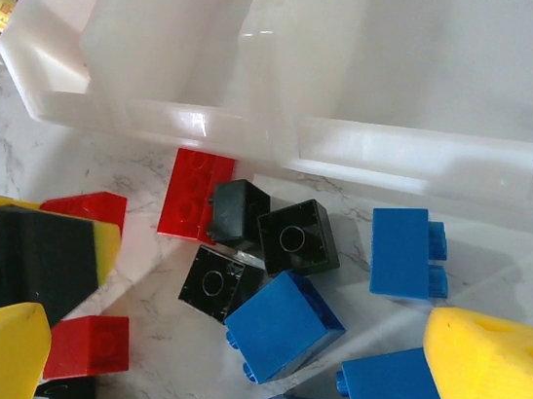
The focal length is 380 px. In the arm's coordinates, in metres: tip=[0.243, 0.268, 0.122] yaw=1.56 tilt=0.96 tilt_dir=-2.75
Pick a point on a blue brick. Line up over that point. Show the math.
Blue brick: at (396, 380)
Where the gripper would land: (339, 337)
Gap right in the picture ≈ 0.022 m
Gap up in the picture ≈ -0.015 m
Picture right, in the arm's axes = (cos(yaw), sin(yaw)) = (cos(1.56), sin(1.56)) = (0.011, 1.000)
Picture up, in the arm's axes = (-sin(yaw), cos(yaw)) = (-1.000, 0.011)
Move = gap right · picture right + gap up · picture up = 0.022 · (0.011, 1.000) + (-0.015) · (-1.000, 0.011) = (0.015, 0.022) m
Target = tip + move = (0.243, 0.268) + (0.015, 0.022) = (0.258, 0.290) m
Distance to move = √(0.015² + 0.022²) = 0.027 m
Already lined up (within 0.02 m)? 0.027 ≥ 0.02, so no
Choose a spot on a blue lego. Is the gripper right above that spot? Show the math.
Blue lego: at (285, 325)
Where the gripper would land: (339, 337)
Gap right in the picture ≈ -0.019 m
Gap up in the picture ≈ 0.005 m
Picture right, in the arm's axes = (cos(yaw), sin(yaw)) = (cos(1.56), sin(1.56)) = (0.011, 1.000)
Picture up, in the arm's axes = (-sin(yaw), cos(yaw)) = (-1.000, 0.011)
Move = gap right · picture right + gap up · picture up = -0.019 · (0.011, 1.000) + 0.005 · (-1.000, 0.011) = (-0.005, -0.019) m
Target = tip + move = (0.243, 0.268) + (-0.005, -0.019) = (0.238, 0.249) m
Distance to move = √((-0.005)² + (-0.019)²) = 0.01965 m
Lined up (within 0.02 m)? 0.01965 < 0.02, so yes
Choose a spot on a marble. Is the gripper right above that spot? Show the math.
Marble: at (23, 158)
Where the gripper would land: (339, 337)
Gap right in the picture ≈ -0.295 m
Gap up in the picture ≈ 0.164 m
Picture right, in the arm's axes = (cos(yaw), sin(yaw)) = (cos(1.56), sin(1.56)) = (0.011, 1.000)
Picture up, in the arm's axes = (-sin(yaw), cos(yaw)) = (-1.000, 0.011)
Move = gap right · picture right + gap up · picture up = -0.295 · (0.011, 1.000) + 0.164 · (-1.000, 0.011) = (-0.167, -0.293) m
Target = tip + move = (0.243, 0.268) + (-0.167, -0.293) = (0.076, -0.025) m
Distance to move = √((-0.167)² + (-0.293)²) = 0.337 m
Lined up (within 0.02 m)? 0.337 ≥ 0.02, so no
